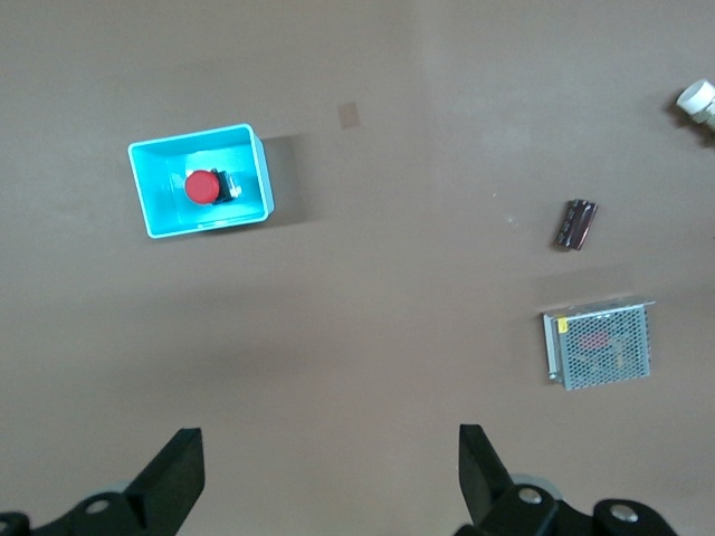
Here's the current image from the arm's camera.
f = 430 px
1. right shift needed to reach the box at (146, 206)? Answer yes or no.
no
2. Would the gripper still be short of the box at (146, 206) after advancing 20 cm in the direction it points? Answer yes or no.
yes
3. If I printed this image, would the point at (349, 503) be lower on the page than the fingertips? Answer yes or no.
yes
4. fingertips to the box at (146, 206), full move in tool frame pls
24.0 cm to the left, then 11.0 cm up, then 34.8 cm forward
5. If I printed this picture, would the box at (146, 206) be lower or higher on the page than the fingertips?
higher
